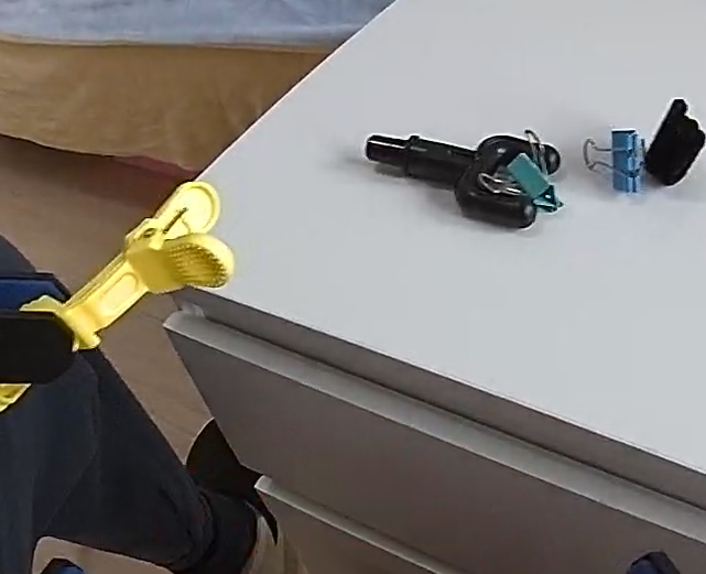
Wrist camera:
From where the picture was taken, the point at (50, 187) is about 127.1 centimeters away.
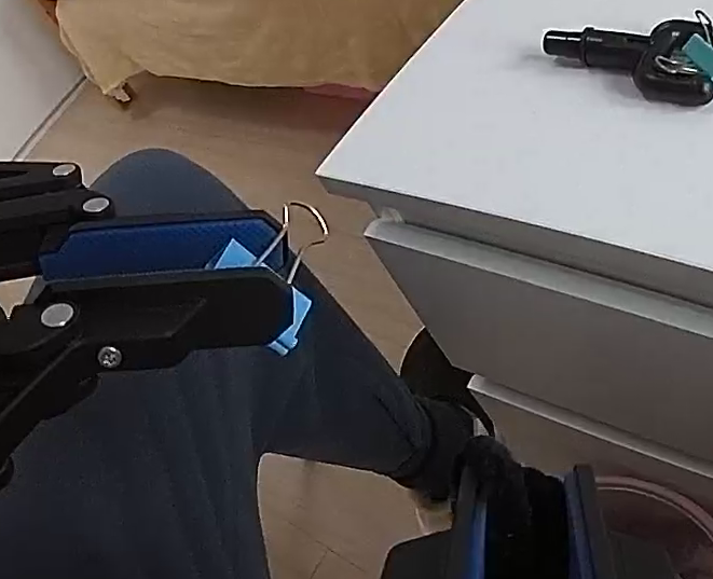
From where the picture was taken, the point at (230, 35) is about 104.8 centimeters away.
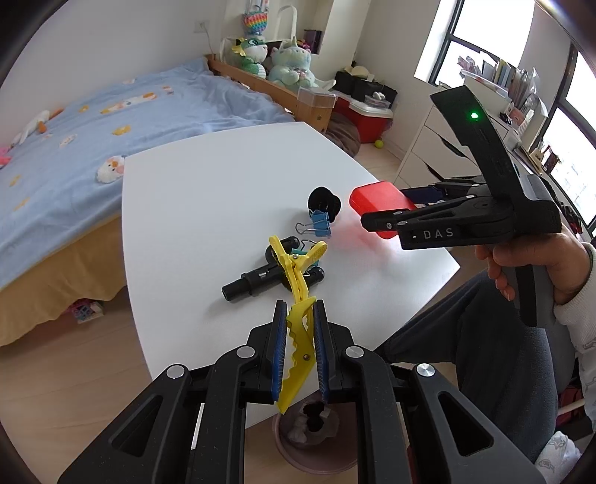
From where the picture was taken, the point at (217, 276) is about 18.4 centimeters away.
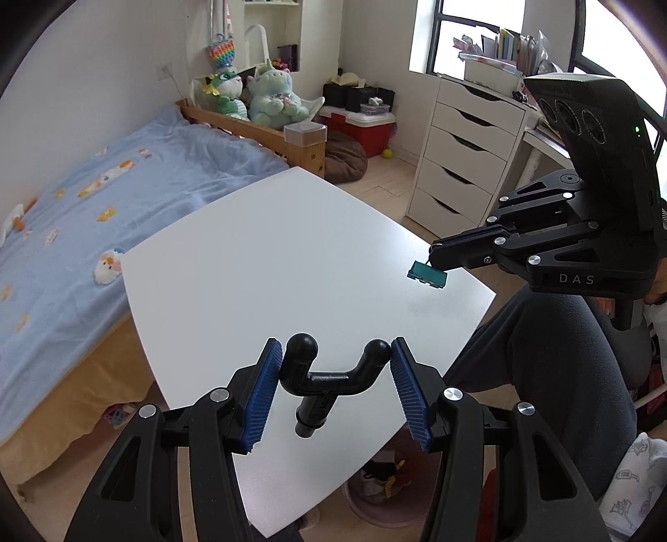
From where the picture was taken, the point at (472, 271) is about 98.6 centimeters away.
